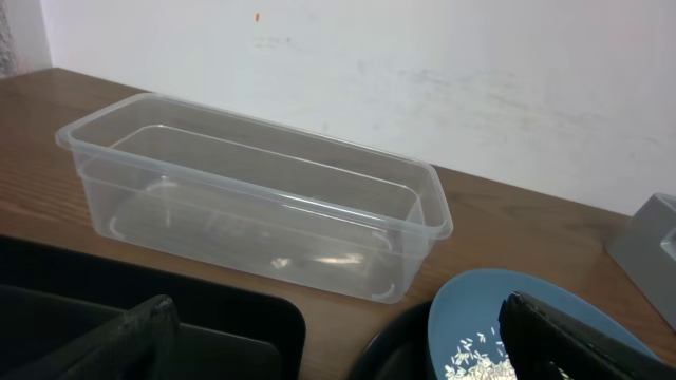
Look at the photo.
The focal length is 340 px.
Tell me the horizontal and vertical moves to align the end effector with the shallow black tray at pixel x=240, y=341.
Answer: left 7.4cm, down 14.1cm
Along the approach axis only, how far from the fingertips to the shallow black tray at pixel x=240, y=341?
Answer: ~10.9cm
